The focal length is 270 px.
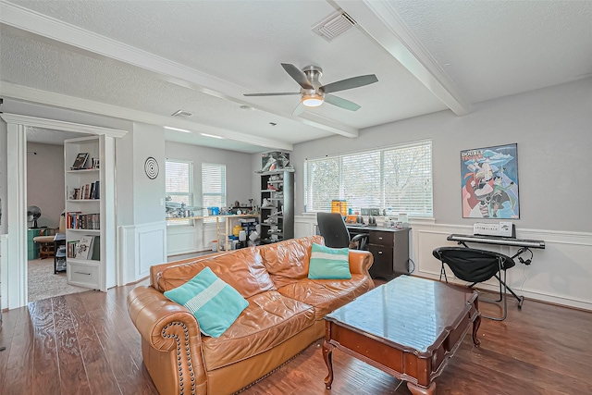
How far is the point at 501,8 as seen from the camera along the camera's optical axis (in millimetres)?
1903

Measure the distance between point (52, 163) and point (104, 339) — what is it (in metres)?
6.03

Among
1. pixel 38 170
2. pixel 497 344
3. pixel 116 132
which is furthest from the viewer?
pixel 38 170

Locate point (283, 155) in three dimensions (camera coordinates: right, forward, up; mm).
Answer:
(-298, 6355, 993)

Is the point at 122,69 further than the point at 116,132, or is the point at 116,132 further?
the point at 116,132

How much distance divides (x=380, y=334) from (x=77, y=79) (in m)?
3.85

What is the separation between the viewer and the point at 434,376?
58.1 inches

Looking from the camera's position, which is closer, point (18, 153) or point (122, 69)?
point (122, 69)

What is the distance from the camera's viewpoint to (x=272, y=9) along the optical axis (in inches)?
74.7

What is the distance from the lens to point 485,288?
3.69 meters

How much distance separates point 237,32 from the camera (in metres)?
2.16

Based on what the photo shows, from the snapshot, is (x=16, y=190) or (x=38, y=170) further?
(x=38, y=170)

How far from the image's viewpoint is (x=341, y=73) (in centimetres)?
281

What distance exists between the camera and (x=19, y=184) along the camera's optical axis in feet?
10.7

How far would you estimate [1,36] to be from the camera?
7.13ft

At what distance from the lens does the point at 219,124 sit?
15.5 ft

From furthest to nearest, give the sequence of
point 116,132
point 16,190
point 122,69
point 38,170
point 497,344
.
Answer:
point 38,170, point 116,132, point 16,190, point 122,69, point 497,344

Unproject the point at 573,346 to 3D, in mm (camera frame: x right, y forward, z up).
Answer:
(2374, 2275, -1272)

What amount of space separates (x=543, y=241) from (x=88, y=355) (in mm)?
4800

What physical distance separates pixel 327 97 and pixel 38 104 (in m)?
3.58

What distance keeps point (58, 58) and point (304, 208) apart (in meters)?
4.61

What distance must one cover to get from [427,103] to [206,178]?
5.15 m

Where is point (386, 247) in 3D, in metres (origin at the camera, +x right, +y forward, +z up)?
(1.38, 4.07, -0.76)
